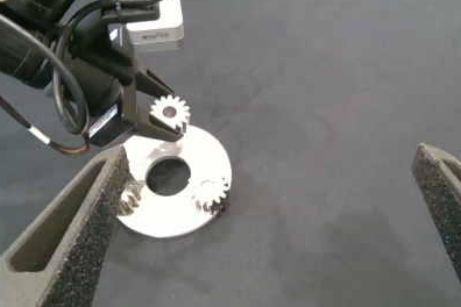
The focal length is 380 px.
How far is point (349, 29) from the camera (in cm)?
52.8
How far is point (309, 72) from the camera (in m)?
0.49
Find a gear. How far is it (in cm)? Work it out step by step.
Position in the image: (169, 109)
Edges: (155, 100), (189, 120)
Apparent size = √((189 − 155)² + (120 − 100)²) = 39 px
Actual size ≈ 3.7 cm
Depth = focal length × actual size ÷ apparent size = 380 × 3.7 ÷ 39 = 36.1 cm
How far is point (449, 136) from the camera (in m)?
0.44
